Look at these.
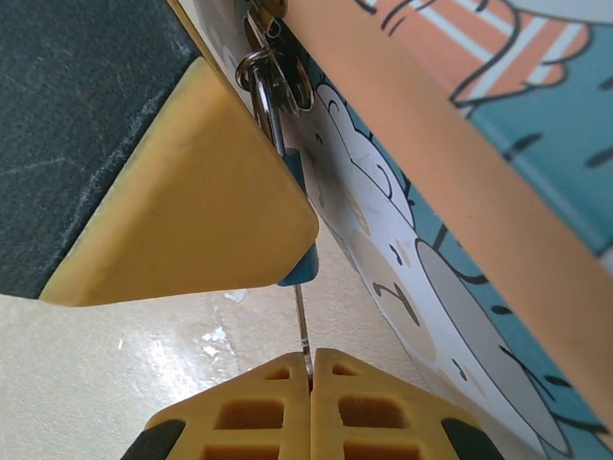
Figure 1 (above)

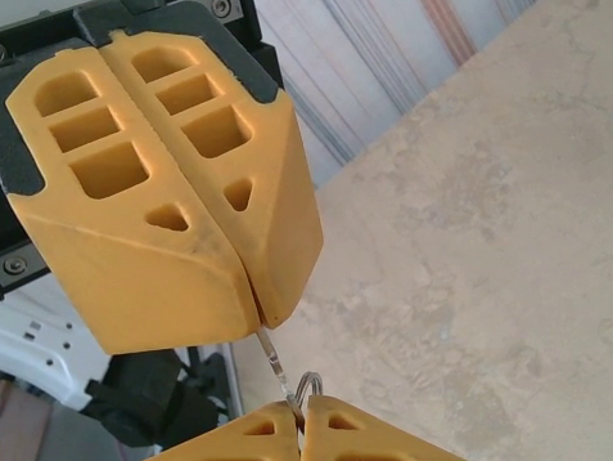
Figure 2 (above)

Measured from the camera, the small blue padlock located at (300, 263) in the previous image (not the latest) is 0.08 meters away.
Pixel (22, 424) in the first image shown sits 0.17 meters from the camera.
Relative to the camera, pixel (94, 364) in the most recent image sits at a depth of 0.42 meters.
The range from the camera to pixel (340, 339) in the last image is 0.50 meters.
